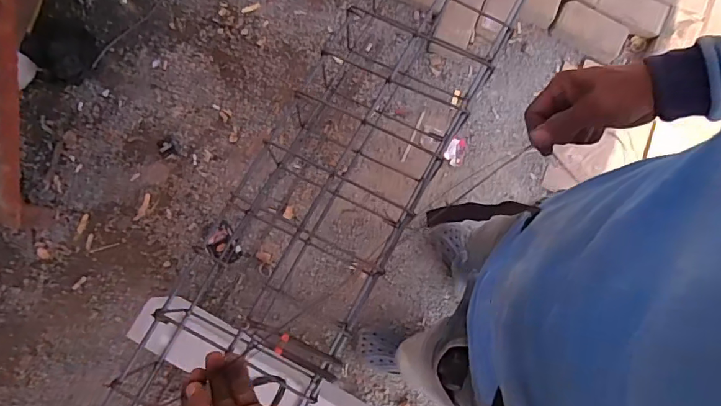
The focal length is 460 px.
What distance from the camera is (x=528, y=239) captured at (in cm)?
40.4

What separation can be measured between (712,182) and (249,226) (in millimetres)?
1156

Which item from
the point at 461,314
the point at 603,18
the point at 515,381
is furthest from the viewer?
the point at 603,18

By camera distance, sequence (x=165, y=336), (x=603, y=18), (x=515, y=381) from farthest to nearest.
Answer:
(x=603, y=18)
(x=165, y=336)
(x=515, y=381)

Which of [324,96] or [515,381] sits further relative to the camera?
[324,96]

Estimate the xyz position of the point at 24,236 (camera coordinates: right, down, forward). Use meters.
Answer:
(-0.922, 0.093, 1.244)

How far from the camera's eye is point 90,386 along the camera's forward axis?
3.938 feet

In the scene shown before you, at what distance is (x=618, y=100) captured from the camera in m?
0.398

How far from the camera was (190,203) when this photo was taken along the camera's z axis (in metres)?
1.294

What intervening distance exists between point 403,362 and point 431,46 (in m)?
0.932

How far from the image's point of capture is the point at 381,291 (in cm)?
125.8

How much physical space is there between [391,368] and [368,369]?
7.4 centimetres

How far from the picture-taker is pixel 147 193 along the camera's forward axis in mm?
1288

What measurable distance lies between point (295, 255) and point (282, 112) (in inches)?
16.79

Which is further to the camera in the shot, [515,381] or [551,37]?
[551,37]

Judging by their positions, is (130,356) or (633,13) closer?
(130,356)

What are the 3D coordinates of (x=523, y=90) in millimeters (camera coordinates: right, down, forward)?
(493, -338, 1384)

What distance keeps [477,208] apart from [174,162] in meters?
1.023

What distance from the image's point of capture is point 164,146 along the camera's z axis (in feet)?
4.294

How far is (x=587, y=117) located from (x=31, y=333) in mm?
1432

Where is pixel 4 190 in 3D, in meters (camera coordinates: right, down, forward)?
(-0.799, -0.027, 1.015)

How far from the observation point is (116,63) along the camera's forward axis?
4.371 ft

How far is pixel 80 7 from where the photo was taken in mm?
1347
